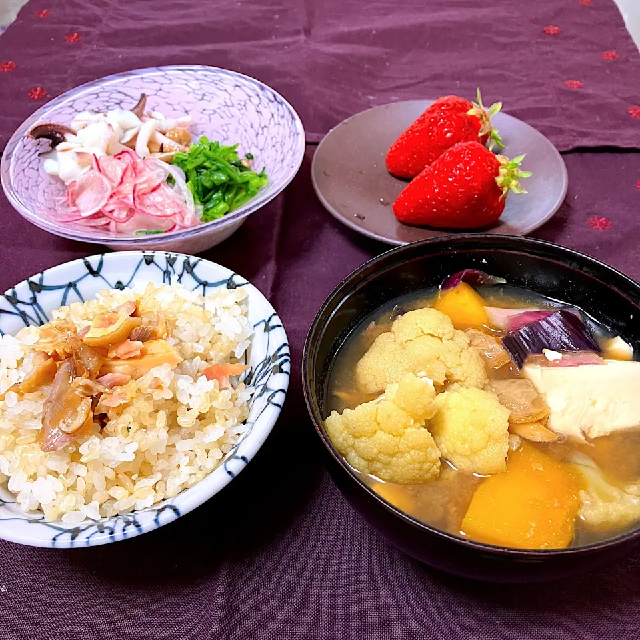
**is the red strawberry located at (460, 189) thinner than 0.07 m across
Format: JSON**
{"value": true}

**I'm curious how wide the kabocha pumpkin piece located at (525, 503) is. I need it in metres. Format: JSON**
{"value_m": 0.04}

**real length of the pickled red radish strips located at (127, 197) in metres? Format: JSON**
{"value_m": 0.06}

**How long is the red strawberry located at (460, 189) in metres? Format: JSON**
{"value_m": 0.06}

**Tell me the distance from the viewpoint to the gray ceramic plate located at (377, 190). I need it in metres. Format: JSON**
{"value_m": 0.40}

